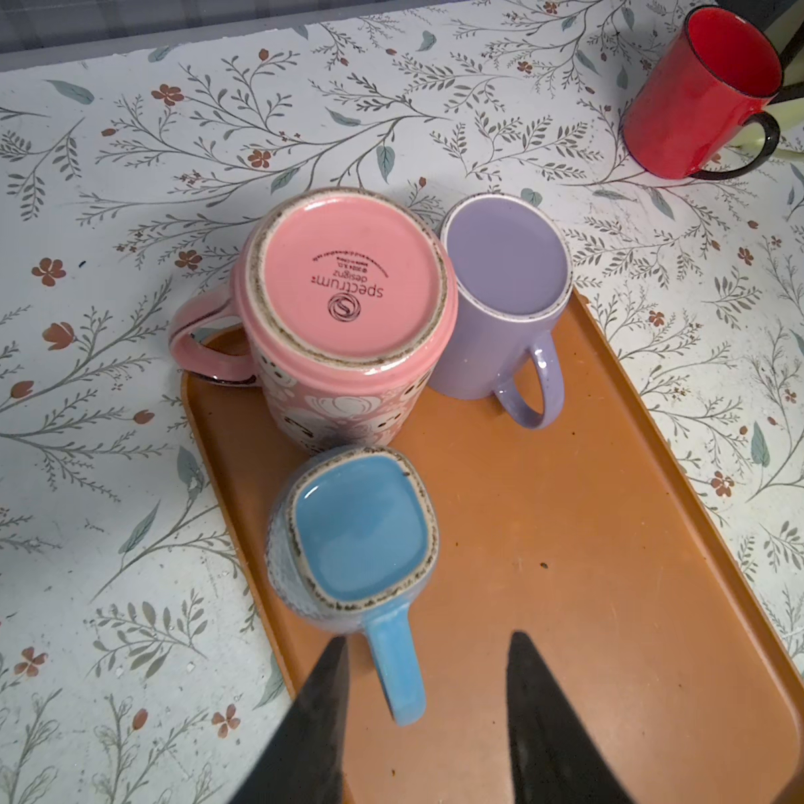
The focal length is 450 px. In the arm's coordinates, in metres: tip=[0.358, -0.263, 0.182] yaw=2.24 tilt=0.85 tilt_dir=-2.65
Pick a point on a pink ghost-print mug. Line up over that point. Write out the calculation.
Pink ghost-print mug: at (340, 294)
Going straight down, the gripper lands at: (380, 633)
Error right in the image ≈ -0.022 m
Error up in the image ≈ 0.112 m
Image right, in the arm's axes = (cos(yaw), sin(yaw)) = (cos(2.24), sin(2.24)) = (-0.620, 0.784)
Image up, in the arm's axes = (-sin(yaw), cos(yaw)) = (-0.784, -0.620)
Move = error right × image right + error up × image up = -0.022 × (-0.620, 0.784) + 0.112 × (-0.784, -0.620) = (-0.074, -0.087) m
Target = tip + move = (0.358, -0.263) + (-0.074, -0.087) = (0.284, -0.350) m
Distance to move = √((-0.074)² + (-0.087)²) = 0.114 m
Lined up already (within 0.02 m)? 0.114 ≥ 0.02, so no
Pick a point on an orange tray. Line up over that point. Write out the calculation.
Orange tray: at (585, 554)
Going straight down, the gripper lands at: (380, 633)
Error right in the image ≈ 0.138 m
Error up in the image ≈ 0.032 m
Image right, in the arm's axes = (cos(yaw), sin(yaw)) = (cos(2.24), sin(2.24)) = (-0.620, 0.784)
Image up, in the arm's axes = (-sin(yaw), cos(yaw)) = (-0.784, -0.620)
Move = error right × image right + error up × image up = 0.138 × (-0.620, 0.784) + 0.032 × (-0.784, -0.620) = (-0.111, 0.088) m
Target = tip + move = (0.358, -0.263) + (-0.111, 0.088) = (0.247, -0.175) m
Distance to move = √((-0.111)² + 0.088²) = 0.142 m
Lined up already (within 0.02 m)? 0.142 ≥ 0.02, so no
